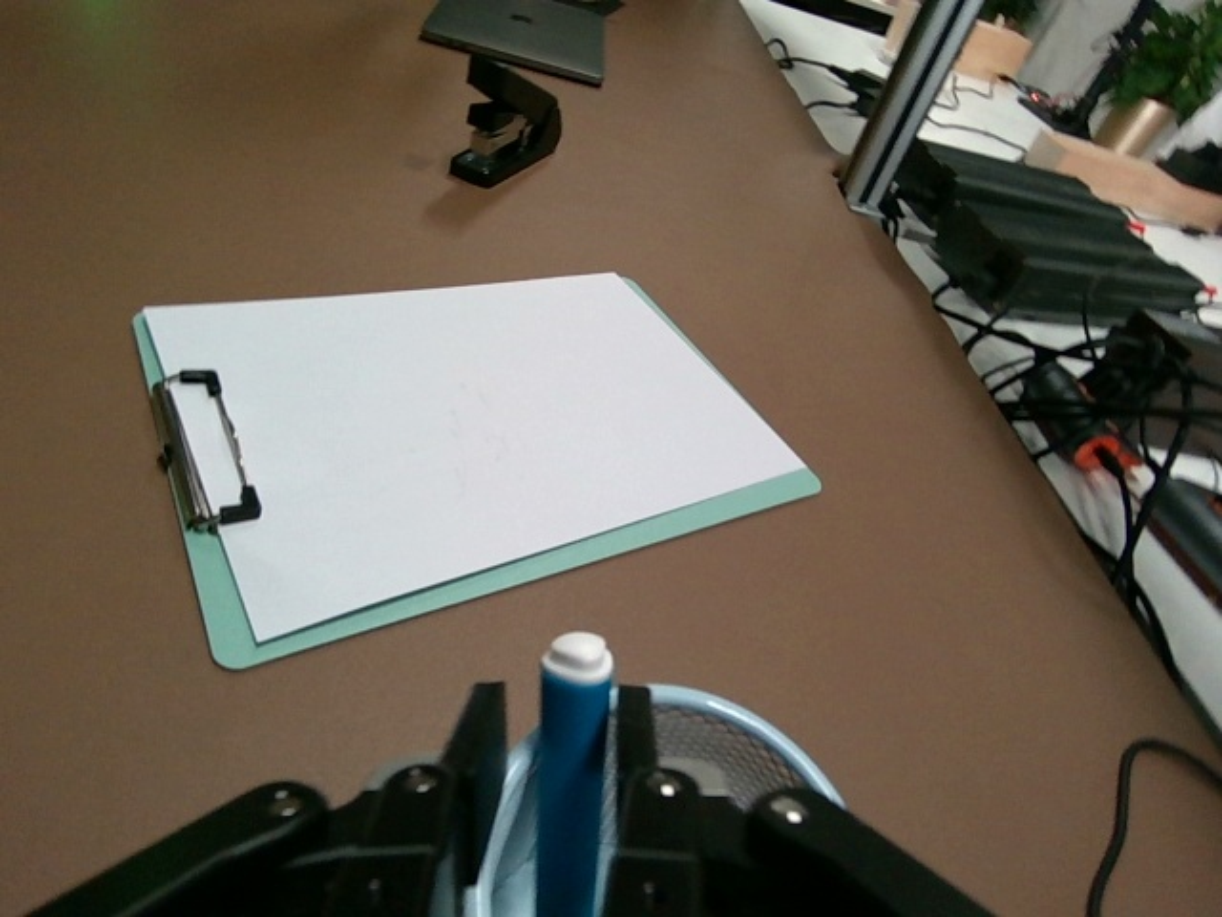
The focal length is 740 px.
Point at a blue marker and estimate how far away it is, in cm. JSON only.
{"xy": [575, 692], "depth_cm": 14.3}
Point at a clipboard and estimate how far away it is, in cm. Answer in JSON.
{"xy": [235, 648], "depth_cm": 26.2}
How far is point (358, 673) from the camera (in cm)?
26.8
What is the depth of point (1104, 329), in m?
0.712
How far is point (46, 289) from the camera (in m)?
0.372
